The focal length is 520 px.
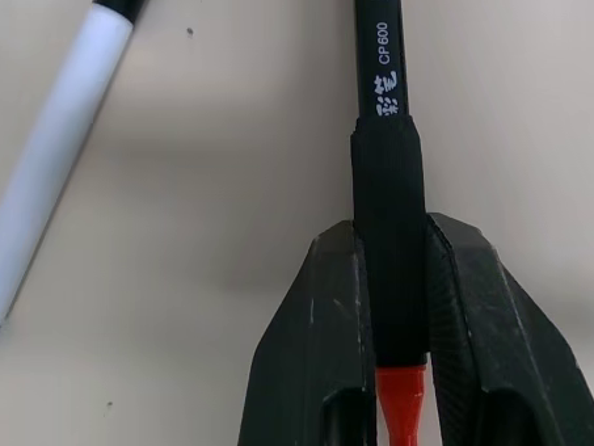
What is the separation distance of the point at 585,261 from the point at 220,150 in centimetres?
7.7

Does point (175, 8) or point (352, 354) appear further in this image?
point (175, 8)

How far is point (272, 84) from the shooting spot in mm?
105

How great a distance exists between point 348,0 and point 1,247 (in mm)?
85

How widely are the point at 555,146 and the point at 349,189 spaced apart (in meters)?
0.04

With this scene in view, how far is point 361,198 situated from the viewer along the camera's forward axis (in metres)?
0.09

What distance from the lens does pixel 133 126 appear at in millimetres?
109

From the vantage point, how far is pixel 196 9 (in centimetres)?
10.8

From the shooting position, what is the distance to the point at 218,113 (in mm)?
107

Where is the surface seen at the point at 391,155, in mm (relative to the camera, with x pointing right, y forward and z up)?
(17, 91, 12)

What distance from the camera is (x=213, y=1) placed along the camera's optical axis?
107mm

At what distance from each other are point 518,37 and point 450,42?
1.4 cm

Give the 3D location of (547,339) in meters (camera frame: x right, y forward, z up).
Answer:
(0.031, 0.063, -0.015)

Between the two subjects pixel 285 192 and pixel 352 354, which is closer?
pixel 352 354

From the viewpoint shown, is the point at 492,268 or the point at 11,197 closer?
the point at 492,268

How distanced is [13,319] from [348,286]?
0.252ft

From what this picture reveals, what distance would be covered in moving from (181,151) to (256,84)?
20 mm

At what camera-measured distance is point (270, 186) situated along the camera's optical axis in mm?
104

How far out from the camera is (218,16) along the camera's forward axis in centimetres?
10.7

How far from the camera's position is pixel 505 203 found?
0.329 ft

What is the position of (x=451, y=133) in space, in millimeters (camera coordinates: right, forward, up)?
(31, 101, 18)
